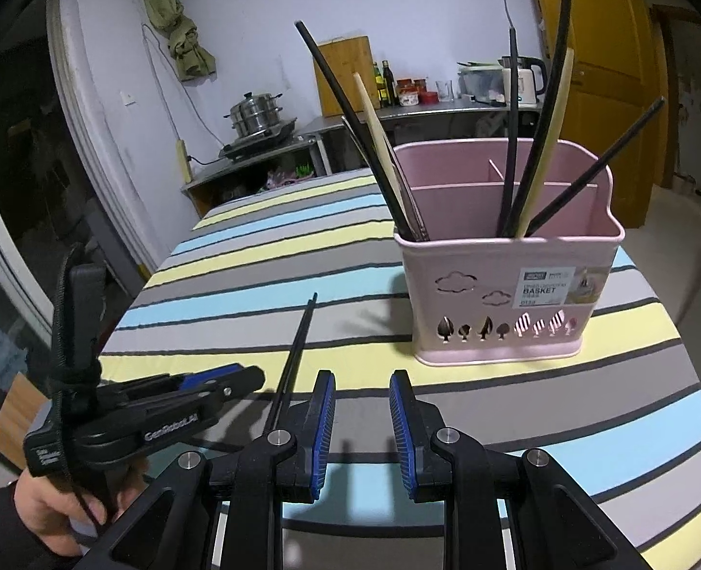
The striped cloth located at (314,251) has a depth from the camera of 37 cm.
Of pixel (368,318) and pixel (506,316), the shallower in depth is pixel (506,316).
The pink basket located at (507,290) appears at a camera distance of 16 cm.
